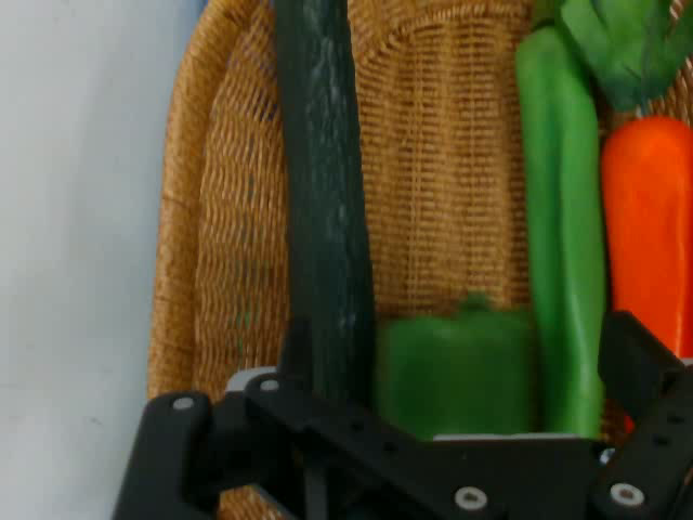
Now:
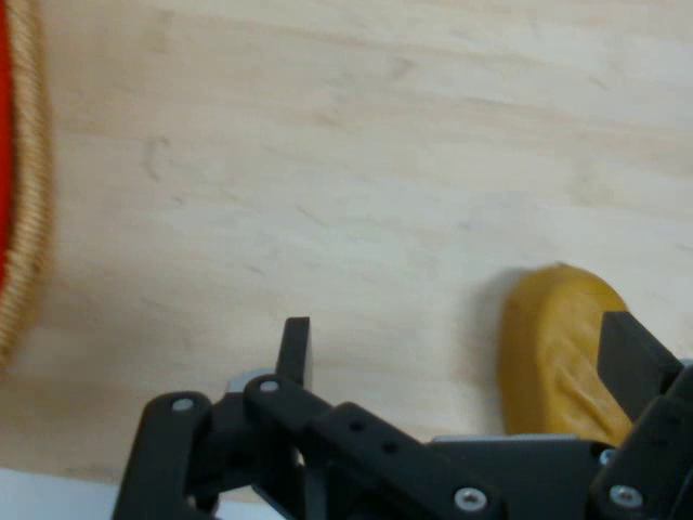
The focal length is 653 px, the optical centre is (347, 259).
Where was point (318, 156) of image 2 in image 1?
out of view
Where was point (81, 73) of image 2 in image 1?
out of view
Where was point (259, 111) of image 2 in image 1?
out of view
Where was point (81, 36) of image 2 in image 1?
out of view
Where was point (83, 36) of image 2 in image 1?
out of view
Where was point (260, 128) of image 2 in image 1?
out of view
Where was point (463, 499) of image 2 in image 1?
on the gripper
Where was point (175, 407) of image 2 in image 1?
on the gripper
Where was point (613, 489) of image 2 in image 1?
on the gripper
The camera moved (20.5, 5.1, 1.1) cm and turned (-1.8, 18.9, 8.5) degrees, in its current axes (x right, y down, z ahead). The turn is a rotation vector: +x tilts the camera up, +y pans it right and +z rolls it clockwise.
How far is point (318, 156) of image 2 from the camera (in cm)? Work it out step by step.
Match in image 1: out of view, so can't triangulate
Depth by eye ≈ 33.1 cm
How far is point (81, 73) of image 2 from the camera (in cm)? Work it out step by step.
Match in image 1: out of view, so can't triangulate
Depth by eye ≈ 33.1 cm
